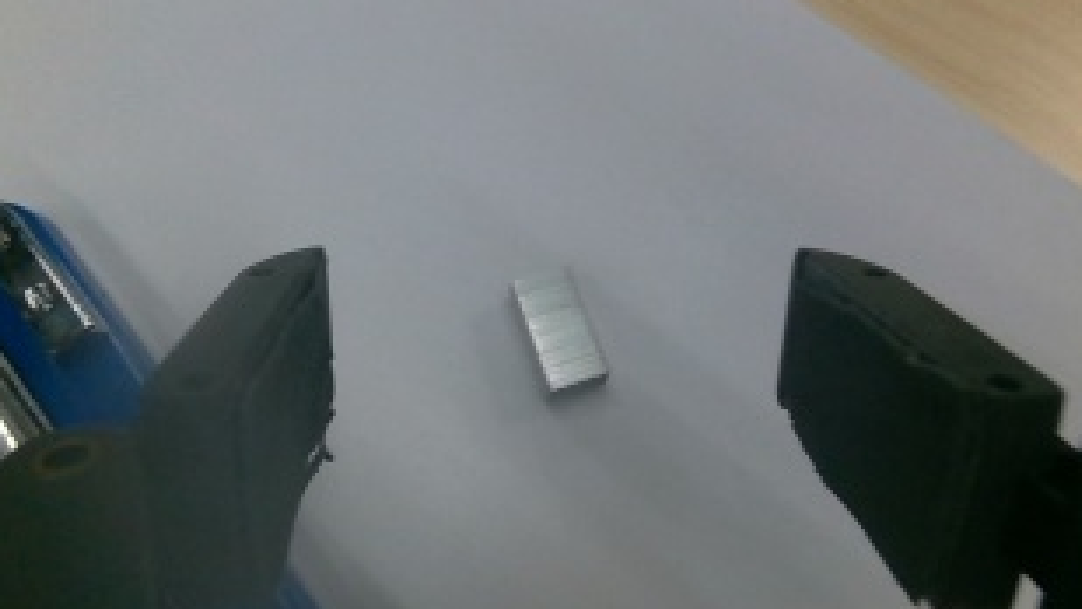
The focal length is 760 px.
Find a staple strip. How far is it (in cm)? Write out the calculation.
Location: (558, 330)
Edges: (538, 275), (579, 386)
Size in the image = √((579 - 538)² + (386 - 275)²) = 118 px
Real size ≈ 2.4 cm
Depth = focal length × real size / size in the image = 760 × 2.4 / 118 = 15.5 cm
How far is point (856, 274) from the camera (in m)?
0.088
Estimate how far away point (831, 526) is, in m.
0.138
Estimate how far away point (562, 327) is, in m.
0.149
